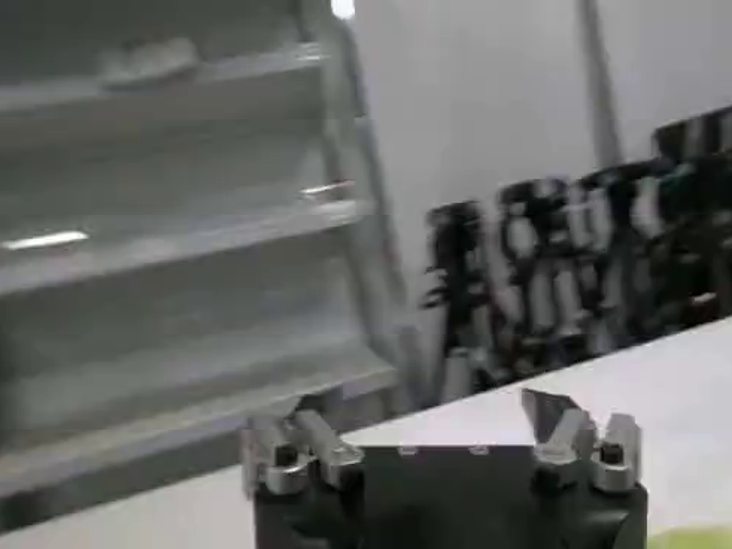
How far off is point <191, 358> from whoever took this picture?
A: 1.4 feet B: 0.8 feet C: 4.4 feet D: 2.5 feet
C
Work out how far point <614, 81> is from the camera's viewpoint.
A: 4.0 feet B: 5.9 feet C: 2.7 feet D: 8.7 feet
B
Give me the depth of point <173, 309>.
A: 0.7 feet B: 1.3 feet C: 2.4 feet D: 4.4 feet
D
Give the depth of point <230, 124> relative to the camera.
A: 4.5 feet B: 9.8 feet
A
